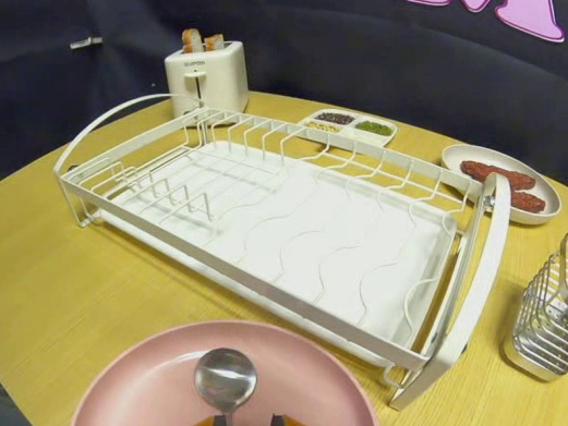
Q1. Along the viewing direction, how far away is the pink round plate at (139, 406)? Give it in cm.
A1. around 19.0 centimetres

Q2. Roughly how far is the toaster at (206, 74) from the spot at (516, 424) in the actual scene? Give it in cm.
A2. around 62.8 centimetres

Q3. Is the small divided tray at (351, 125) more than 27 centimetres from where the picture was taken? Answer yes or no.
A3. yes

Q4. Give me the direct distance from the white dish rack at (286, 232) to the pink round plate at (139, 406). Give it in cm.
A4. around 23.6 centimetres

Q5. Work out how far the light wooden tabletop at (68, 297) is from the camera's viewpoint. Give it in cm.
A5. around 29.6 centimetres

